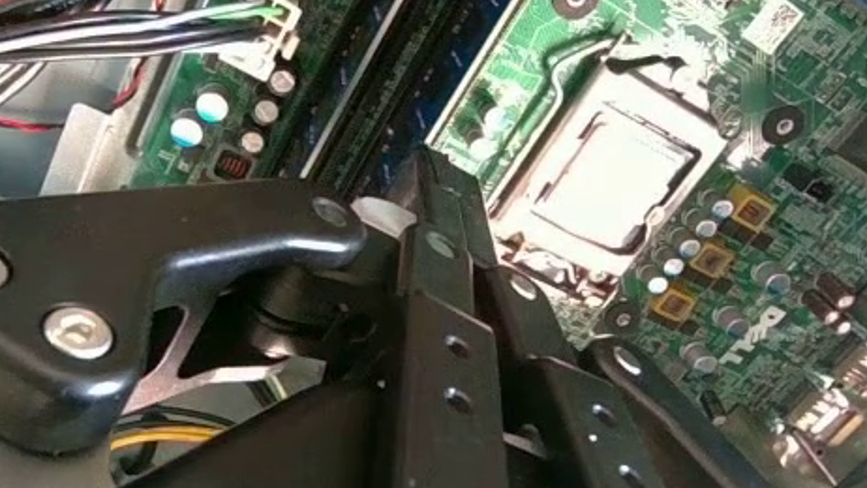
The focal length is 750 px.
Query: how far away is the processor socket near (629,149) from the motherboard near (700,74)
[inches] Round it.
Result: 1
Query: How wide is the processor socket near (629,149) where the fingers would close on it in inches? Round it.
Result: 2
Query: What's the distance from my viewpoint to the processor socket near (629,149) in inches? Round it.
Result: 8
